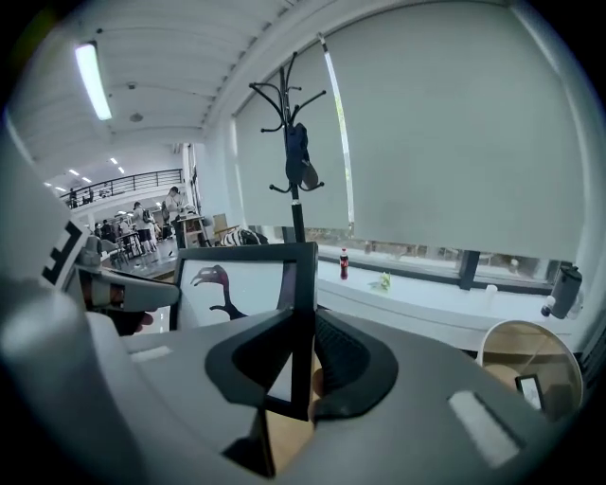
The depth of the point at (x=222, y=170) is 186.8 centimeters.
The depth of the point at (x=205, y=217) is 306.4 centimeters.
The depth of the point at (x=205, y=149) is 223.9 centimeters.
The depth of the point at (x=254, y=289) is 11.7 centimeters.
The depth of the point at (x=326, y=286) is 105.7 centimeters.
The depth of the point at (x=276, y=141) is 127.3 centimeters.
